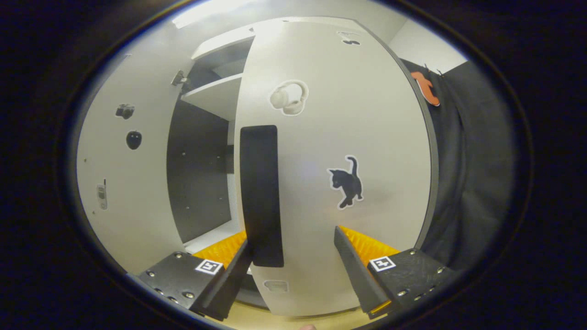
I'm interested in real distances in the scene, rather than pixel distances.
range pixel x=257, y=257 to pixel x=324, y=176: 11.5 centimetres
pixel x=248, y=229 / pixel x=271, y=95 distance: 16.5 centimetres
dist pixel x=216, y=217 to pixel x=410, y=122: 57.9 centimetres
pixel x=257, y=257 range from camera: 11.2 centimetres
